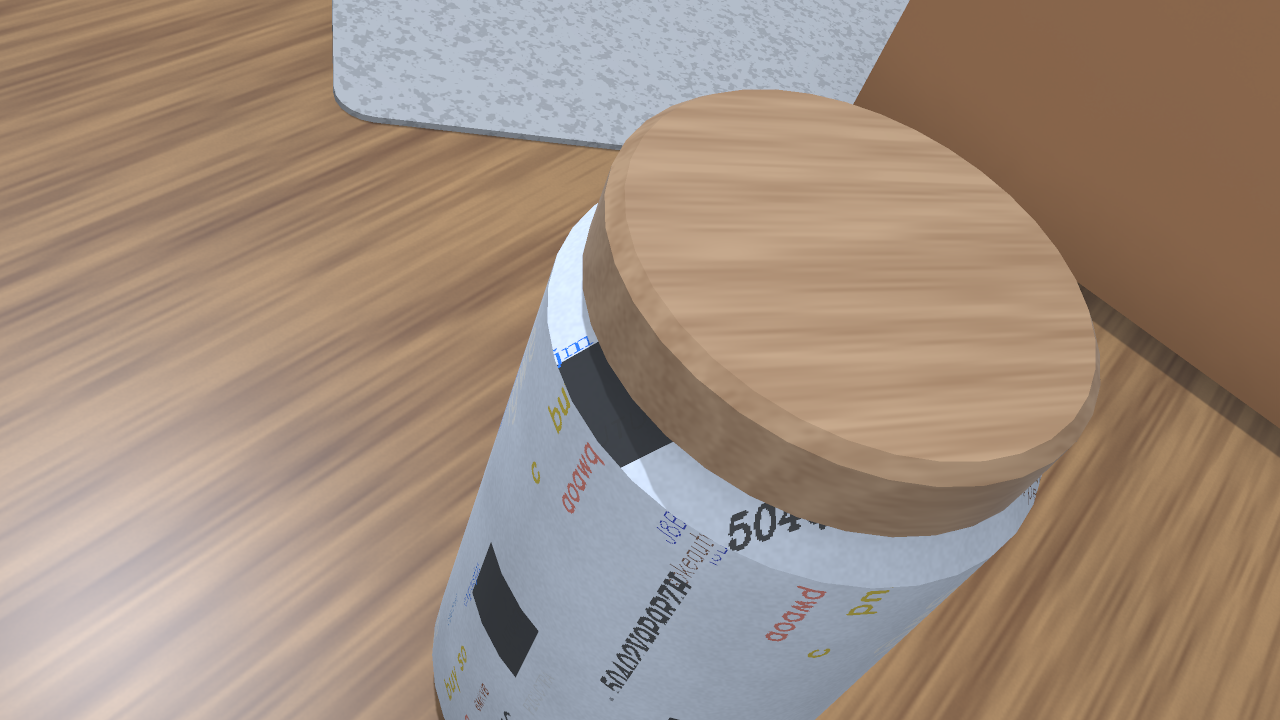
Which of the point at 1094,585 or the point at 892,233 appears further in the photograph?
the point at 1094,585

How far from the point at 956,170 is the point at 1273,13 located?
20.8 cm

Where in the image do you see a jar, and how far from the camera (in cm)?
(760, 421), 11.5 cm

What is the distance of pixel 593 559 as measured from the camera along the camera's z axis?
0.141 m

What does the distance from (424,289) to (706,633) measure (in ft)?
0.556

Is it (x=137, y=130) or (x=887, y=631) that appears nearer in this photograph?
(x=887, y=631)

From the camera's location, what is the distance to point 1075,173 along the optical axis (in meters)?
0.356

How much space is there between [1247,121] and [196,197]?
30.3cm

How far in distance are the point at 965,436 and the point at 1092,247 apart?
0.276 meters

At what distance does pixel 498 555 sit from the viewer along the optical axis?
0.166 meters

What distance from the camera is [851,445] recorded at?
11.4 centimetres

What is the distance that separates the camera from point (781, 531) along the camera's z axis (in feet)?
0.411

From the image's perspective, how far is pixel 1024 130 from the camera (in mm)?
360

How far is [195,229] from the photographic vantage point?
0.902 ft

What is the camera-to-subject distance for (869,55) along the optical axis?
43.3cm

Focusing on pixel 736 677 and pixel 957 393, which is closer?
pixel 957 393

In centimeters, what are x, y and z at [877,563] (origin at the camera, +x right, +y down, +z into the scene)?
(2.9, 2.4, 12.8)

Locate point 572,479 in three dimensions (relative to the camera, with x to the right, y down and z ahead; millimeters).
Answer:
(-9, 16, 138)
